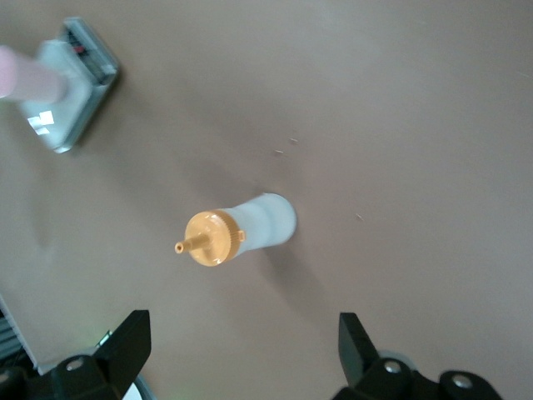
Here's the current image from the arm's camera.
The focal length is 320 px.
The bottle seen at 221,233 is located 14.2 cm from the end effector's fingertips.
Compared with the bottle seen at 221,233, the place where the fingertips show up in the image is lower.
